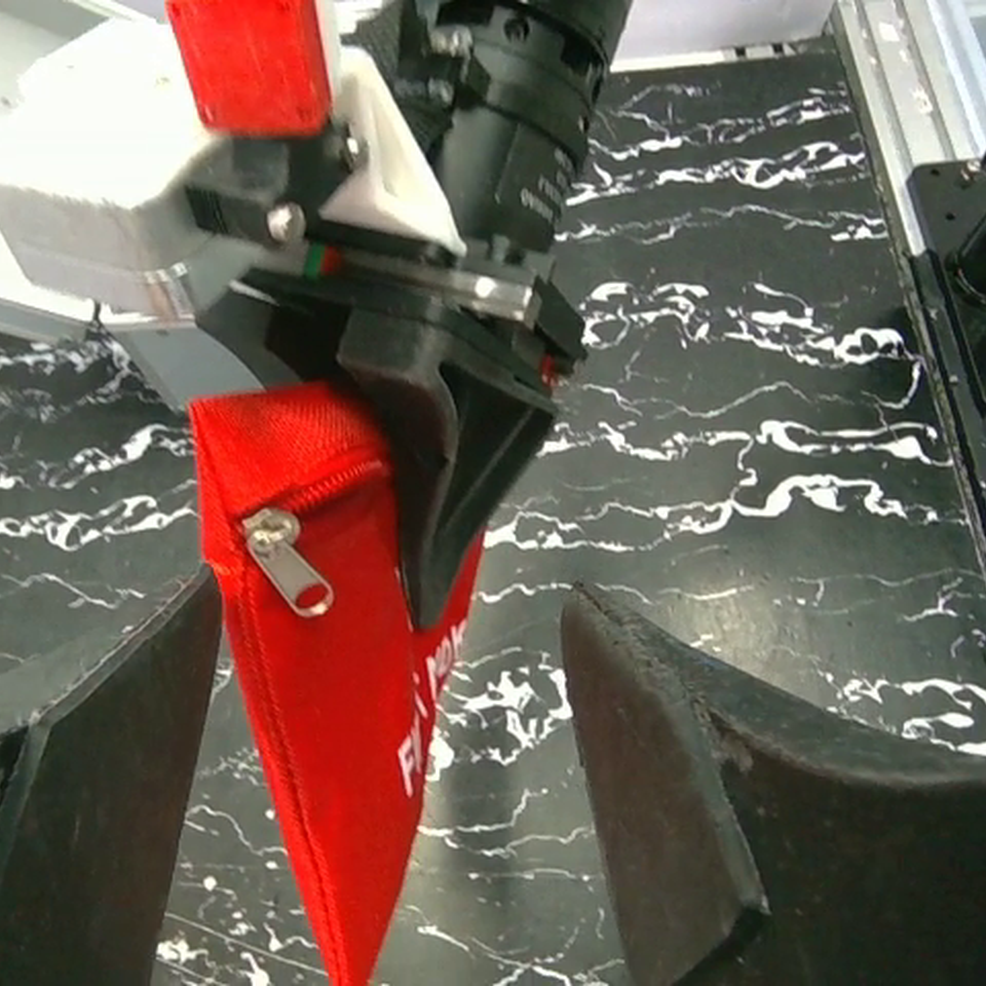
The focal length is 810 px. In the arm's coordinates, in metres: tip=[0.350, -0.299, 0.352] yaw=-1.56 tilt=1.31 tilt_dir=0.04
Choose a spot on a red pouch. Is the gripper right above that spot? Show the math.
Red pouch: at (339, 676)
Spot straight below the gripper: (423, 688)
Offset right in the image ≈ -0.014 m
Offset up in the image ≈ -0.007 m
Image right, in the arm's axes = (cos(yaw), sin(yaw)) = (cos(-1.56), sin(-1.56)) = (0.011, -1.000)
Image up, in the arm's axes = (-sin(yaw), cos(yaw)) = (1.000, 0.011)
Move = offset right · image right + offset up · image up = -0.014 · (0.011, -1.000) + (-0.007) · (1.000, 0.011) = (-0.007, 0.014) m
Target = tip + move = (0.350, -0.299) + (-0.007, 0.014) = (0.343, -0.285) m
Length of the move = √((-0.007)² + 0.014²) = 0.016 m
Lined up (within 0.02 m)? 0.016 < 0.02, so yes
